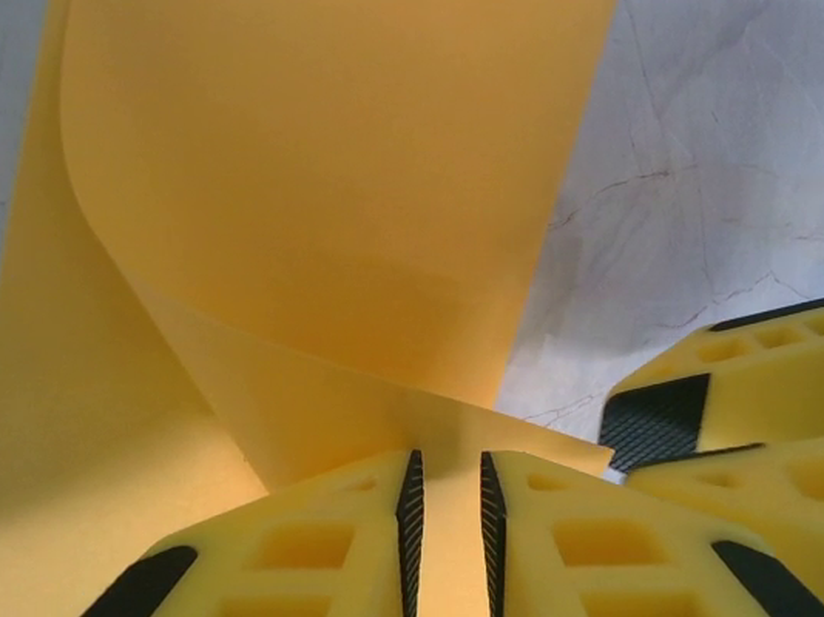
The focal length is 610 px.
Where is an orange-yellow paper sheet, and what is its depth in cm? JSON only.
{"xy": [306, 110], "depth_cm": 9.5}
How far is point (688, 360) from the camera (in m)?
0.13
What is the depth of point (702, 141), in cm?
16.3
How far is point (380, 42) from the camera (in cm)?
9.9
